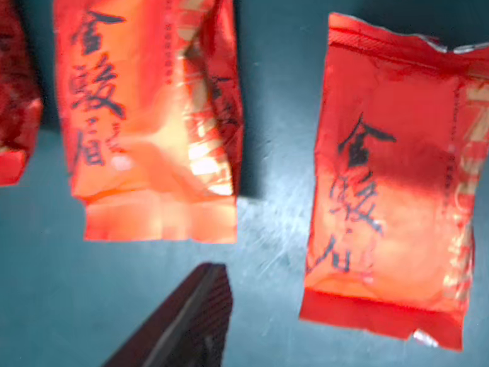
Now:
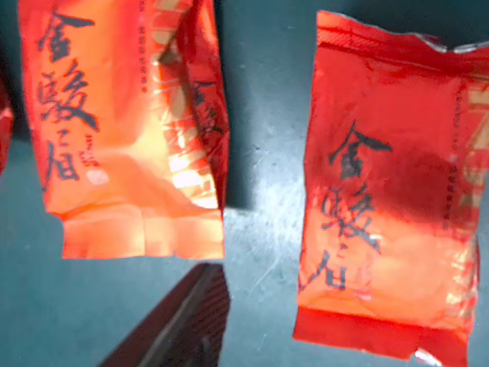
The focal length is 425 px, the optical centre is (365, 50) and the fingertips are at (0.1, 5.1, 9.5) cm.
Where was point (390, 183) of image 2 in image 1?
[393, 172]
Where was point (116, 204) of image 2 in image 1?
[137, 189]
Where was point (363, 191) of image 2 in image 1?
[368, 178]
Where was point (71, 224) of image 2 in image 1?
[94, 207]
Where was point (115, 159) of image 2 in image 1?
[139, 146]
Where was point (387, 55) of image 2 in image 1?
[392, 55]
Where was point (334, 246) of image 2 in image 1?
[341, 230]
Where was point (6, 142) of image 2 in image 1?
[34, 130]
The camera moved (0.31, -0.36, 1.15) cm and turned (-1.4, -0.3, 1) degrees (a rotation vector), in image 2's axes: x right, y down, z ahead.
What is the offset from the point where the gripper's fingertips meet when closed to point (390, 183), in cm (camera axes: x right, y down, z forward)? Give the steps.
In image 1: (393, 172)
Lens distortion: small
With the camera's turn undone = (393, 172) rotated by (1.4, 0.3, -1) degrees = (397, 160)
Disparity in y = 160 − 183 = -23 px
Pixels from centre = 160 − 50 = 110 px
Depth = (focal length × move down − pixels from centre × move ahead) / disparity = (425 × (-0.36) − 110 × 1.15) / (-23) = (-153 − 126.5) / (-23) = -279.5 / (-23) = 12.2 cm
Right of the camera ≈ 0.7 cm
Down from the camera ≈ 3.5 cm
Offset = (right, down, depth) − fingertips = (0.7, 3.5, 12.2) − (0.1, 5.1, 9.5) = (0.6, -1.6, 2.7) cm
If I closed now, would that point be between the fingertips? no
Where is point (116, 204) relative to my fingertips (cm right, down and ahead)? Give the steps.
In image 1: (137, 189)
Lens distortion: small
With the camera's turn undone = (137, 189) rotated by (1.4, 0.3, -1) degrees = (144, 181)
Disparity in x = 144 − 116 = 28 px
Pixels from centre = 144 − 365 = -221 px
Depth = (focal length × move right − pixels from centre × move ahead) / disparity = (425 × 0.31 − (-221) × 1.15) / 28 = (131.75 − (-254.15)) / 28 = 385.9 / 28 = 13.8 cm
Right of the camera ≈ -8.1 cm
Down from the camera ≈ 4.7 cm
Offset = (right, down, depth) − fingertips = (-8.1, 4.7, 13.8) − (0.1, 5.1, 9.5) = (-8.2, -0.4, 4.3) cm
If I closed now, would that point be between the fingertips? no
